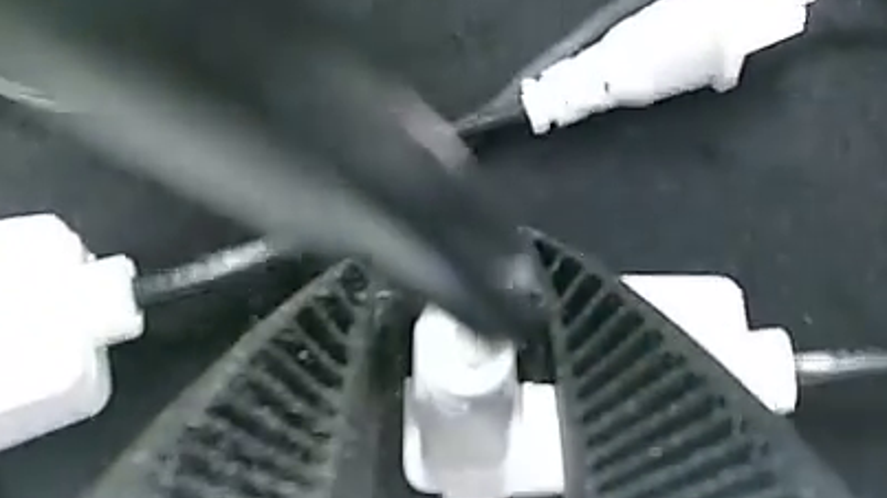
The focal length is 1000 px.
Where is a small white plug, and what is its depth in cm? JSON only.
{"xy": [687, 42], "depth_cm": 16.7}
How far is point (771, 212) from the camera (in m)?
0.175
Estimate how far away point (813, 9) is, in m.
0.186
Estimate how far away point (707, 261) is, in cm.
17.2
